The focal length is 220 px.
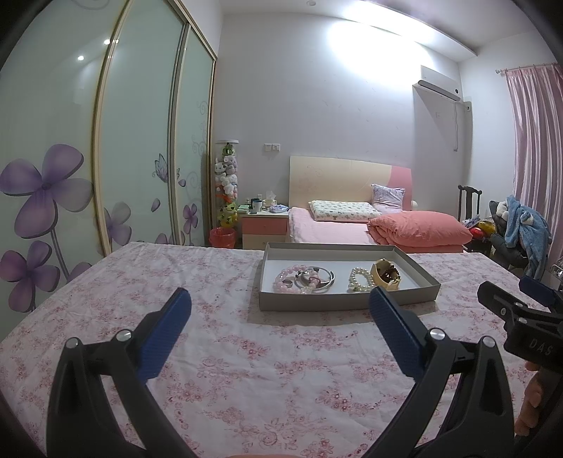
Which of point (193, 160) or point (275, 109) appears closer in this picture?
point (193, 160)

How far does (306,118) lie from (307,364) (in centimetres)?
232.8

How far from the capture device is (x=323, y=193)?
88.51 inches

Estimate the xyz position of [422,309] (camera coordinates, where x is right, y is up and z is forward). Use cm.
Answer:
(24.3, -13.6, 29.5)

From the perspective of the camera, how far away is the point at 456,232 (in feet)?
3.613

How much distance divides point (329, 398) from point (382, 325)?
0.146 meters

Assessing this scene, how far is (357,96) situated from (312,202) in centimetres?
136.0

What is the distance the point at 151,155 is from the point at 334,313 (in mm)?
1365

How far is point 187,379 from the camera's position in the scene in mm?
176

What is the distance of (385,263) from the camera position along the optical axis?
39.8 centimetres

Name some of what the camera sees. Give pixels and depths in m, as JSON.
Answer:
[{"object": "floral tablecloth", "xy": [228, 352], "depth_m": 0.224}]

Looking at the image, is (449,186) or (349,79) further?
(449,186)

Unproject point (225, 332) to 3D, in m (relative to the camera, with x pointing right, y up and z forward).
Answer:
(-0.074, -0.136, 0.259)

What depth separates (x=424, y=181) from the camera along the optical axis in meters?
2.259

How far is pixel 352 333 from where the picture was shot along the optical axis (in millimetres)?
260

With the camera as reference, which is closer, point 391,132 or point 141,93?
point 141,93

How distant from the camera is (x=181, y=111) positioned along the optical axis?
4.536 ft

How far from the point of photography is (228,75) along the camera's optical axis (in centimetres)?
193.7
